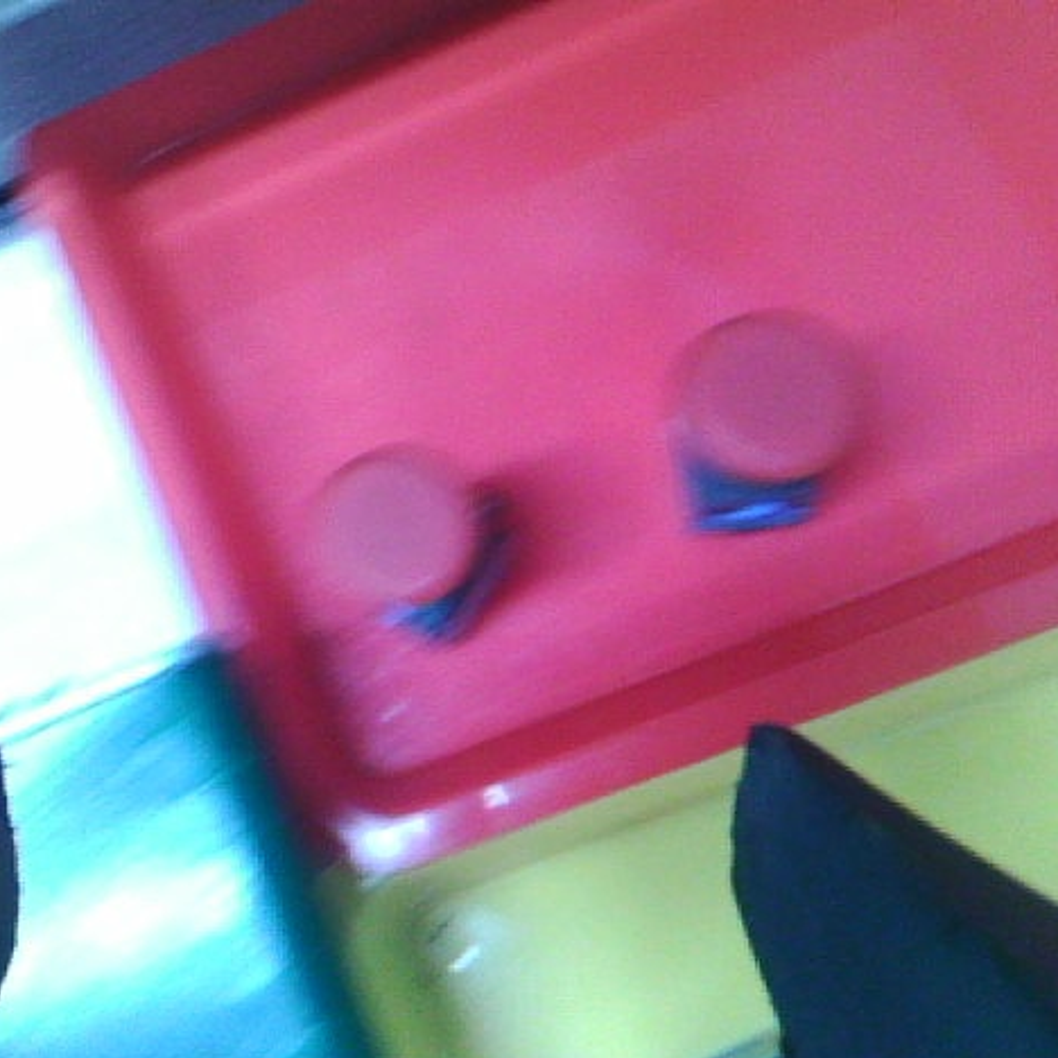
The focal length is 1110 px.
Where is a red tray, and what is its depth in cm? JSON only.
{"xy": [457, 247], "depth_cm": 34.5}
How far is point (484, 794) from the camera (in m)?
0.279
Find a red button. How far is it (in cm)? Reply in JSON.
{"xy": [769, 394], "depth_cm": 23.5}
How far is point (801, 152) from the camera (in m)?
0.325
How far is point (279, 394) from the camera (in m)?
0.342
